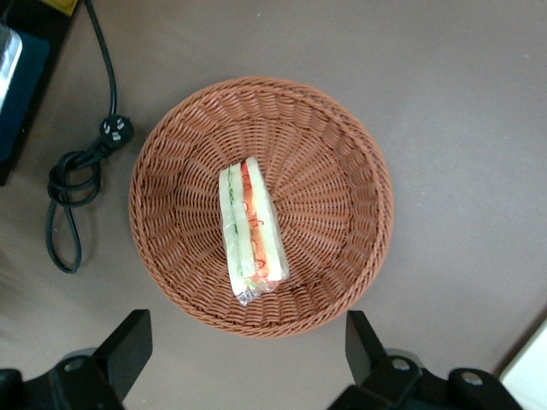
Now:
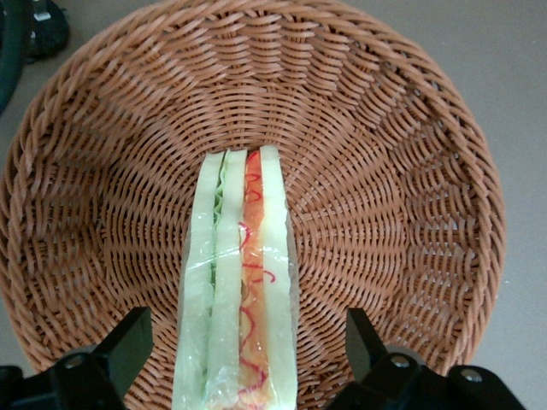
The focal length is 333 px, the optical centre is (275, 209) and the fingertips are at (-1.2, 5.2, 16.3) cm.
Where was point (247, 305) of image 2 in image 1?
[253, 237]
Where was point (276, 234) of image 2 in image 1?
[261, 202]
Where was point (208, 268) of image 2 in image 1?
[233, 226]
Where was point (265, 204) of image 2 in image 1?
[253, 189]
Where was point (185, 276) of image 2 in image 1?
[223, 232]
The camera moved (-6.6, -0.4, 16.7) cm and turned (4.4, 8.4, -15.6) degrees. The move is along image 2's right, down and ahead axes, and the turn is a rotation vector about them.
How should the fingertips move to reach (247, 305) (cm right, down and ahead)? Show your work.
Match in image 1: (253, 237)
Lens distortion: small
Corrected for the turn = (253, 237) rotated by (-4.4, -8.4, 15.6) degrees = (193, 250)
Disparity in y = 250 − 305 = -55 px
Pixels from centre = 250 − 209 = 41 px
Depth = (focal length × move down − pixels from centre × move ahead) / disparity = (333 × (-0.4) − 41 × 16.7) / (-55) = (-133.2 − 684.7) / (-55) = -817.9 / (-55) = 14.9 cm
Right of the camera = (x − centre x) × depth / focal length = (247 − 275) × 14.9 / 333 = -1.3 cm
Down from the camera = (y − centre y) × depth / focal length = (305 − 209) × 14.9 / 333 = 4.3 cm
From the fingertips = (right, down, depth) − fingertips = (-1.3, 4.3, 14.9) − (-1.2, 5.2, 16.3) = (-0.1, -0.9, -1.4) cm
Would closing now pinch that exact spot? maybe
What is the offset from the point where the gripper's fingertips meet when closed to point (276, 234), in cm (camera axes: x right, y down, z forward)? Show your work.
Match in image 1: (261, 202)
Lens distortion: small
Corrected for the turn = (261, 202) rotated by (-4.4, -8.4, 15.6) degrees = (211, 217)
Disparity in x = 211 − 276 = -65 px
Pixels from centre = 211 − 275 = -64 px
Depth = (focal length × move right − pixels from centre × move ahead) / disparity = (333 × (-6.6) − (-64) × 16.7) / (-65) = (-2197.8 − (-1068.8)) / (-65) = -1129 / (-65) = 17.4 cm
Right of the camera = (x − centre x) × depth / focal length = (276 − 275) × 17.4 / 333 = 0.1 cm
Down from the camera = (y − centre y) × depth / focal length = (234 − 209) × 17.4 / 333 = 1.3 cm
From the fingertips = (right, down, depth) − fingertips = (0.1, 1.3, 17.4) − (-1.2, 5.2, 16.3) = (1.3, -3.9, 1.1) cm
Would closing now pinch that exact spot? no
